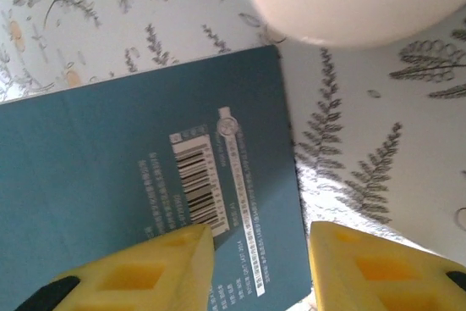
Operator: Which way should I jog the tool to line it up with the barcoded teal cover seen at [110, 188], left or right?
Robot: The barcoded teal cover seen at [110, 188]? left.
